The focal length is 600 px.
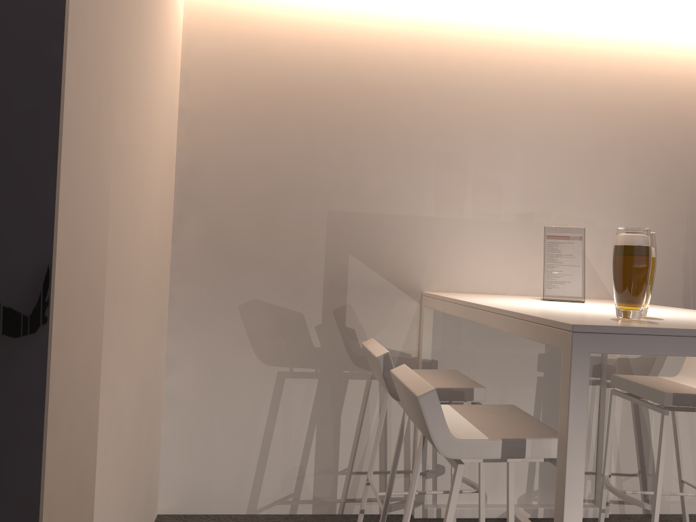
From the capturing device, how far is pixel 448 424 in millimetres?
1805

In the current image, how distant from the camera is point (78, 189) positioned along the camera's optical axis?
4.79ft

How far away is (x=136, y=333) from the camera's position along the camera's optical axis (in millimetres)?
2178

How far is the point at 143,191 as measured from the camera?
2.17 m

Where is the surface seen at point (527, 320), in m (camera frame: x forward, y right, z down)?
(1.72, 0.51, 0.17)

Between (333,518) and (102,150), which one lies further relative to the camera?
(333,518)

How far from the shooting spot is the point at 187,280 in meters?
2.81

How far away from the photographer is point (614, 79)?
307 cm

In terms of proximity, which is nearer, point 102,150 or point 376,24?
point 102,150

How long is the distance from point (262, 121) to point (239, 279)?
757mm

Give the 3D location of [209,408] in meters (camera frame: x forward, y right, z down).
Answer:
(2.83, -0.65, 0.69)

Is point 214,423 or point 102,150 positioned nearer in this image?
point 102,150

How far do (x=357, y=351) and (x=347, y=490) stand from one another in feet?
2.21

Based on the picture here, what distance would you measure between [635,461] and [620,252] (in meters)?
1.87

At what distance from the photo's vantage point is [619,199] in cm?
307

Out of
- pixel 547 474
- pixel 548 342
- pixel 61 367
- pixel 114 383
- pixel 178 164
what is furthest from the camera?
pixel 547 474

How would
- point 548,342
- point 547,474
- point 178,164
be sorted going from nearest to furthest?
1. point 548,342
2. point 178,164
3. point 547,474

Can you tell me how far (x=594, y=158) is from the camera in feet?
10.0

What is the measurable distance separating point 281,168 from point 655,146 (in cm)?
192

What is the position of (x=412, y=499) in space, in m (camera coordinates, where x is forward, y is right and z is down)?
(2.03, 0.22, 0.81)

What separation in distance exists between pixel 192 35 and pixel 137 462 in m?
1.89

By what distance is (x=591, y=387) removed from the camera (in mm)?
3055

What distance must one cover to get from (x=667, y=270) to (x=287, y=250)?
195cm
